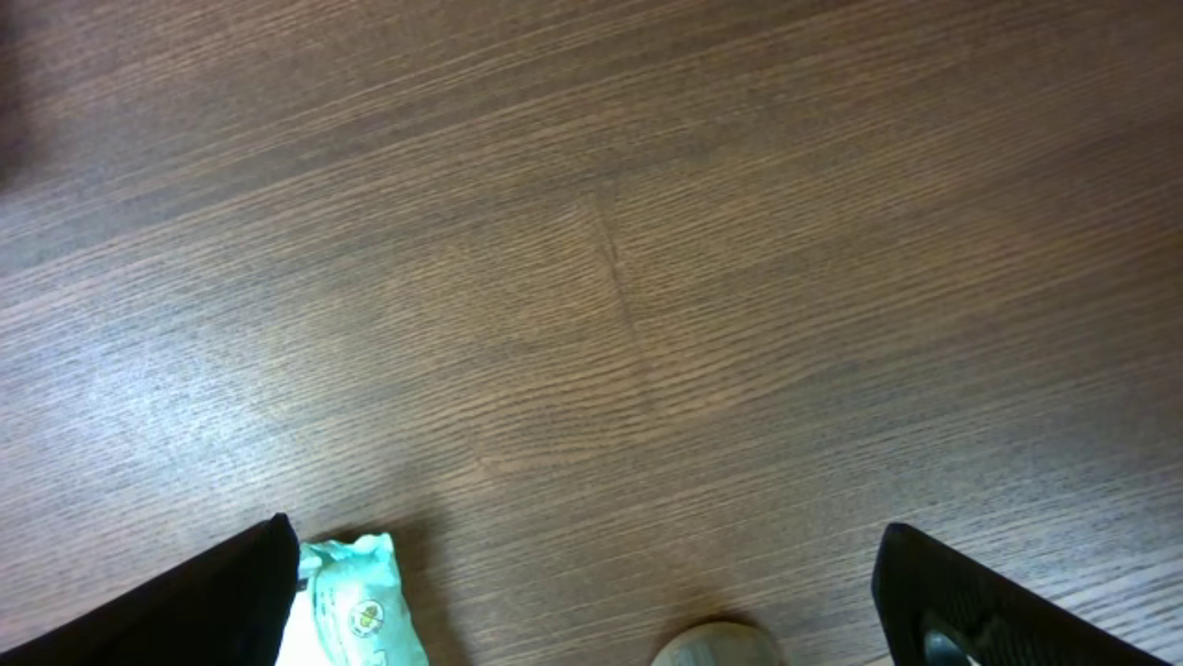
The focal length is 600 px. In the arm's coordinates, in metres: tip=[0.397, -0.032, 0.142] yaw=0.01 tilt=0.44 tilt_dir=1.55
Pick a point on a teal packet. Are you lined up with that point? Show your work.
Teal packet: at (359, 611)
Where the gripper would land: (582, 421)
Gap right in the picture ≈ -0.081 m
Gap up in the picture ≈ -0.065 m
Picture right, in the arm's axes = (cos(yaw), sin(yaw)) = (cos(0.01), sin(0.01)) = (1.000, 0.010)
Picture up, in the arm's axes = (-sin(yaw), cos(yaw)) = (-0.010, 1.000)
Move = gap right * picture right + gap up * picture up = -0.081 * (1.000, 0.010) + (-0.065) * (-0.010, 1.000) = (-0.080, -0.066) m
Goal = tip + move = (0.397, -0.032) + (-0.080, -0.066) = (0.317, -0.098) m
Length of the move = sqrt((-0.080)^2 + (-0.066)^2) = 0.104 m
Lined up (within 0.02 m)? 0.104 >= 0.02, so no
